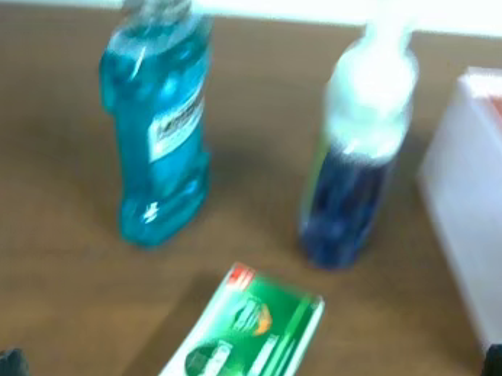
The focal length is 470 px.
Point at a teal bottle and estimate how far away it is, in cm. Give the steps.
Pixel: (155, 57)
Edges: (101, 93), (201, 95)
Span in pixels = sqrt((201 - 101)^2 + (95 - 93)^2) = 100 px
Real span: about 5.3 cm
Distance = focal length * real span / span in pixels = 470 * 5.3 / 100 = 24.9 cm
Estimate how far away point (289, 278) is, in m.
0.30
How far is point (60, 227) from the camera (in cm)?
31.0
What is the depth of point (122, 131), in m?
0.26
